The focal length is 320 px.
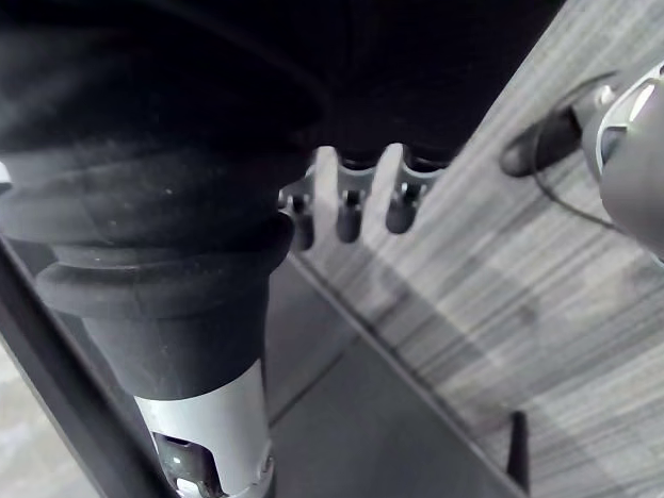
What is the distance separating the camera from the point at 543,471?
0.633 m

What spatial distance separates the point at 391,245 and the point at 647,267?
383mm

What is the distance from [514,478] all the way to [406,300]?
0.330m

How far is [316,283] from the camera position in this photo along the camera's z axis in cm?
50.5

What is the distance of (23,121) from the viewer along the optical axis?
0.134 feet

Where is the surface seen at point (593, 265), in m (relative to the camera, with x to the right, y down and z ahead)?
(0.401, 0.026, 0.506)

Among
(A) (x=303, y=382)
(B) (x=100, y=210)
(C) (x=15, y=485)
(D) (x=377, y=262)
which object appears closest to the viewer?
(B) (x=100, y=210)

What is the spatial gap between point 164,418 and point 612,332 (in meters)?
0.667

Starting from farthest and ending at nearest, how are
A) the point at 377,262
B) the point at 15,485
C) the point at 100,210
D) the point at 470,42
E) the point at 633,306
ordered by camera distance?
1. the point at 377,262
2. the point at 633,306
3. the point at 15,485
4. the point at 470,42
5. the point at 100,210

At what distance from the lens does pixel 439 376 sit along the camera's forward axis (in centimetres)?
68.2

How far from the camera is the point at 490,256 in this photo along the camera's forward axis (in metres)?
0.573

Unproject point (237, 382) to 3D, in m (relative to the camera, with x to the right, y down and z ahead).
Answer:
(-0.021, 0.029, 0.068)

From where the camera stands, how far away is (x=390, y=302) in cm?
69.2

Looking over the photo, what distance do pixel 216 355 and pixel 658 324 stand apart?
26.42 inches

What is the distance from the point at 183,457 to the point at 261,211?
0.055m

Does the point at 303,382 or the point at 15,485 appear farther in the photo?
the point at 303,382

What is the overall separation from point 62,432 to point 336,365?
27.5cm

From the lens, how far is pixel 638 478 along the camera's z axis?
21.64 inches

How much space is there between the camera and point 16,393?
8.69 inches

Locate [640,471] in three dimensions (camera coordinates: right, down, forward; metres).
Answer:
(0.540, 0.391, 0.546)

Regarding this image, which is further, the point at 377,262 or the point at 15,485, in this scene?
the point at 377,262

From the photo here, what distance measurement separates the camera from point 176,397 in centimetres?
6.0

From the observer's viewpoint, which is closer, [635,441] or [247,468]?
[247,468]
